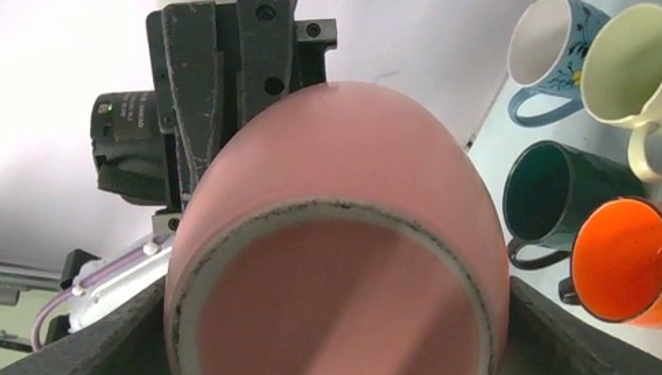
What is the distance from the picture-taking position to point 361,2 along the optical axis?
714mm

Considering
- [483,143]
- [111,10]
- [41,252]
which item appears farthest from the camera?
[41,252]

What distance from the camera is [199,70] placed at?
22.8 cm

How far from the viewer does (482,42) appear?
77.4 centimetres

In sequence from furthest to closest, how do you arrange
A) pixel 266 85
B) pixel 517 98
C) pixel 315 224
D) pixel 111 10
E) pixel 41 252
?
pixel 41 252 > pixel 111 10 > pixel 517 98 > pixel 266 85 > pixel 315 224

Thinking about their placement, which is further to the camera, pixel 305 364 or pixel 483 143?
pixel 483 143

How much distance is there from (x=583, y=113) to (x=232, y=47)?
1.462 feet

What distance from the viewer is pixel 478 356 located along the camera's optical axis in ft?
0.332

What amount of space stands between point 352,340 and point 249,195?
0.031 meters

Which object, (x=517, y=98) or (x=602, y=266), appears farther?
(x=517, y=98)

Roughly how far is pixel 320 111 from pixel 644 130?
0.354 meters

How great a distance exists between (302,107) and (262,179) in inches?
1.29

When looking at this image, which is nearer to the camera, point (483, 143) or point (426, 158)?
point (426, 158)

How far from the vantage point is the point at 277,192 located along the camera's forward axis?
10.0 centimetres

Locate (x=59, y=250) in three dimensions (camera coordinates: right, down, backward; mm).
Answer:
(-389, 91, -849)

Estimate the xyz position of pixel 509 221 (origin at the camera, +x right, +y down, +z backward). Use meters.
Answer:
(0.157, 0.030, -0.512)

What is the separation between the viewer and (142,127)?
32.0 centimetres

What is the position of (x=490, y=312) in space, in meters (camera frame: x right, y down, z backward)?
(0.027, 0.022, -0.099)

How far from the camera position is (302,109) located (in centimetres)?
13.2

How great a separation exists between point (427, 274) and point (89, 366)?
0.179 feet

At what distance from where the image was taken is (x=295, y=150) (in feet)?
0.367

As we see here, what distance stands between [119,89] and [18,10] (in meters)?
0.132

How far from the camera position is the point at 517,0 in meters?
0.746
